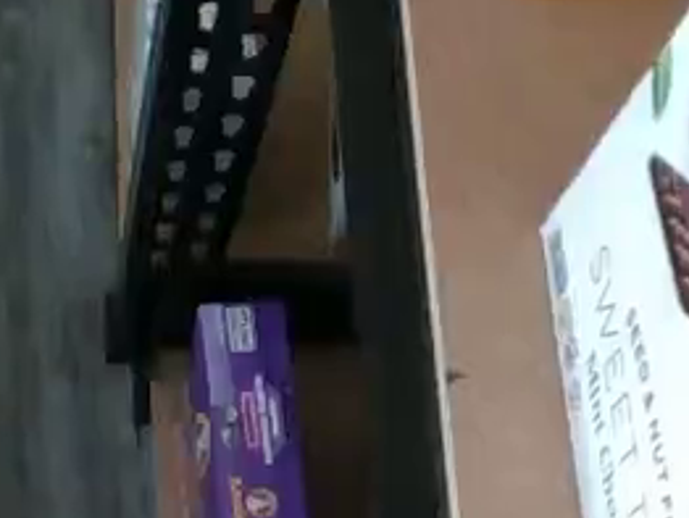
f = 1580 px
**Question:** Depth of the point at column 6, row 51 from the viewer?
**Answer:** 120.3 centimetres

**Question:** Is the point at column 385, row 101 nearer the camera than the point at column 166, row 90, or is it the reverse?
**Answer:** the point at column 385, row 101

**Question:** The point at column 17, row 508 vs the point at column 372, row 32: is the first one nearer the camera? Yes or no?
**Answer:** no

**Question:** Say the depth of the point at column 330, row 143.
**Answer:** 108.8 centimetres

**Question:** How far away does the point at column 85, row 516 sit from the point where this was shot?
**Answer:** 105.5 centimetres

**Question:** How far would I have to move to get from the point at column 85, row 516 to the point at column 330, row 143 in a straight line?
**Answer:** 30.3 centimetres

